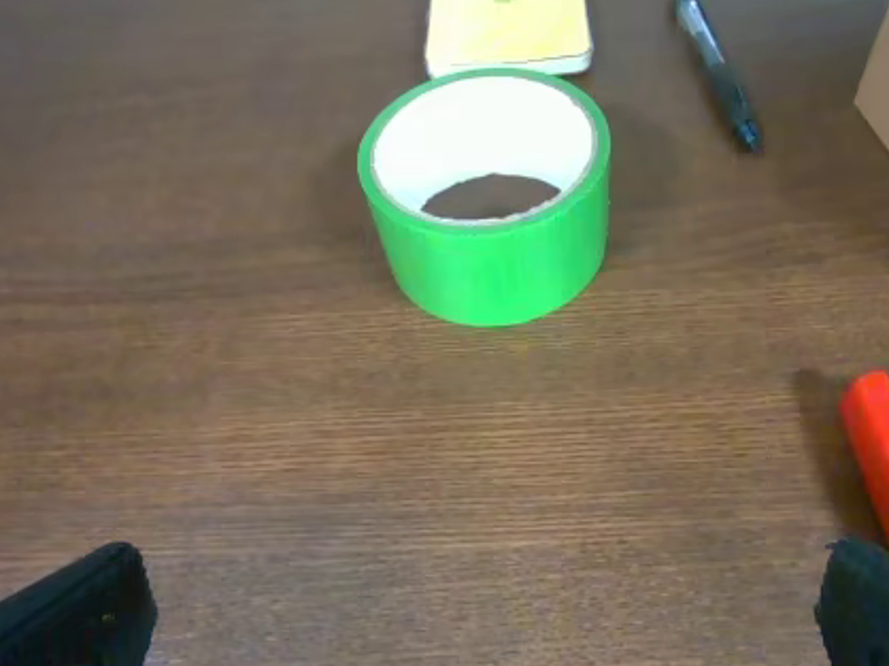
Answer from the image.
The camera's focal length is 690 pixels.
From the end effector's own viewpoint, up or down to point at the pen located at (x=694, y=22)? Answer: Up
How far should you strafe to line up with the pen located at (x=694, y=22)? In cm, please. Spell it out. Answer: Right by ten centimetres
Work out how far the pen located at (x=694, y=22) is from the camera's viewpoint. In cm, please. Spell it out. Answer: Thirty-four centimetres
